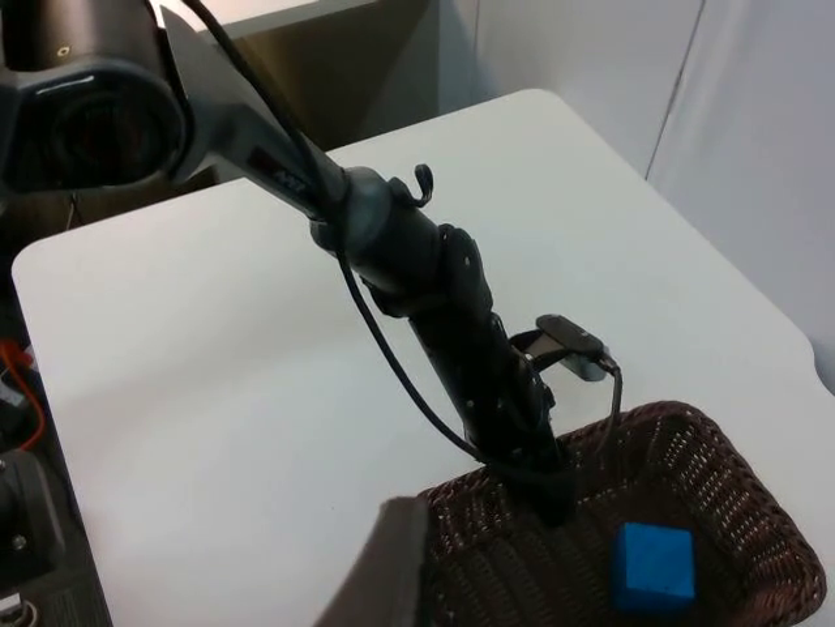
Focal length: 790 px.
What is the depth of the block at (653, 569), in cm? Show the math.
True span ≈ 6.0 cm
Edge pixels: (612, 566), (694, 573)
Span in pixels = √((694 − 612)² + (573 − 566)²) = 82 px
Distance from the camera = focal length × true span / span in pixels = 790 × 6.0 / 82 = 57.8 cm
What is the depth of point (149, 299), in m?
0.823
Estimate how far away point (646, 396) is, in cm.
77.3
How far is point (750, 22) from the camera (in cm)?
73.0
